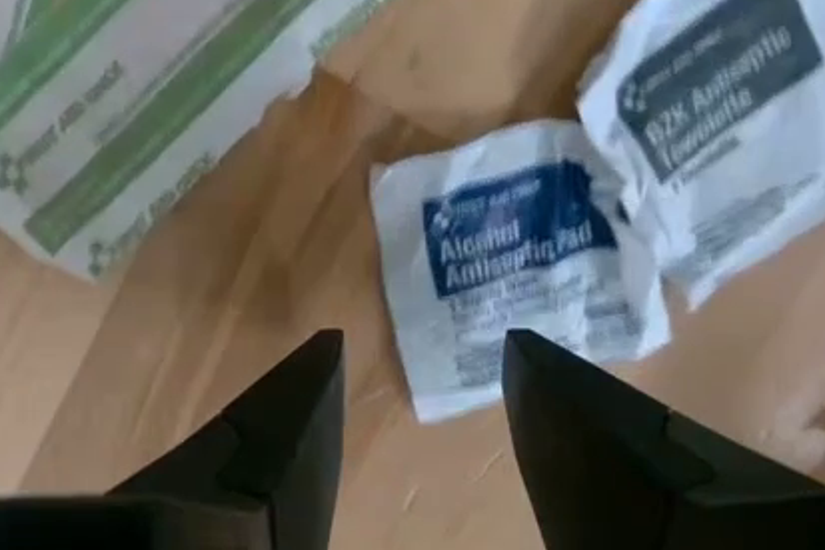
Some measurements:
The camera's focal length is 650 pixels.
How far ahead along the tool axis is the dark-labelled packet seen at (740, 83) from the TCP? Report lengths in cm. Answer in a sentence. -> Counting only the direction the gripper points, the dark-labelled packet seen at (740, 83) is ahead of the jaw tips by 2.0 cm.
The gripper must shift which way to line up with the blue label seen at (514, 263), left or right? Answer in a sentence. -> Relative to my fingers, the blue label seen at (514, 263) is on my right.
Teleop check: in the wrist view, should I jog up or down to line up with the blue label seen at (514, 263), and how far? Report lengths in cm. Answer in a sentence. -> For the arm to point straight at the blue label seen at (514, 263), its up/down shift in the gripper's own frame is 1.2 cm up.
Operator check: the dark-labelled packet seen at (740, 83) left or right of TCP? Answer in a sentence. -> Measured against the claw, the dark-labelled packet seen at (740, 83) lies right.
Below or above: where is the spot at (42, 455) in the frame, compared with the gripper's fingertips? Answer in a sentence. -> The spot at (42, 455) appears below the gripper's fingertips in the frame.
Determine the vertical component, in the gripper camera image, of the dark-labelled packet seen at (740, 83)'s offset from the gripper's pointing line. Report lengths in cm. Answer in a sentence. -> In the wrist camera image, the vertical offset of the dark-labelled packet seen at (740, 83) from the gripper's pointing line is 4.3 cm up.
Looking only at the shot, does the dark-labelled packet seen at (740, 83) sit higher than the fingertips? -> Yes.
